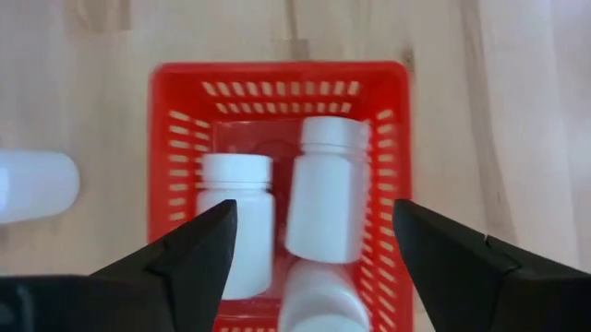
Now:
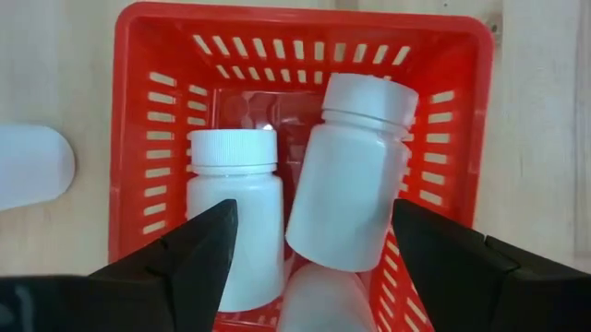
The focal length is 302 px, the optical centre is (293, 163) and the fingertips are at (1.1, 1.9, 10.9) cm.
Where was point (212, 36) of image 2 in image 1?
[217, 82]
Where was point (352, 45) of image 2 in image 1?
[317, 83]
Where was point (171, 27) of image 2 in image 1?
[188, 78]
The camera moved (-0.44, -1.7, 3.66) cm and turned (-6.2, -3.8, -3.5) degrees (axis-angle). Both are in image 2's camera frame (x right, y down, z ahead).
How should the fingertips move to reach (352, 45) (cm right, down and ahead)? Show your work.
Same point in image 1: (317, 83)
Lens distortion: small
With the camera's turn undone = (317, 83) rotated by (6.2, 3.8, 3.5) degrees = (345, 48)
Parallax in x = 345 − 352 = -7 px, too small to triangulate
Estimated depth ≈ 9.9 cm
Right of the camera = (x − centre x) × depth / focal length = (352 − 293) × 9.9 / 302 = 1.9 cm
Down from the camera = (y − centre y) × depth / focal length = (45 − 163) × 9.9 / 302 = -3.9 cm
Offset = (right, down, depth) − fingertips = (1.9, -3.9, 9.9) − (1.1, 1.9, 10.9) = (0.8, -5.8, -1.0) cm
If I closed now, would that point be between the fingertips? no
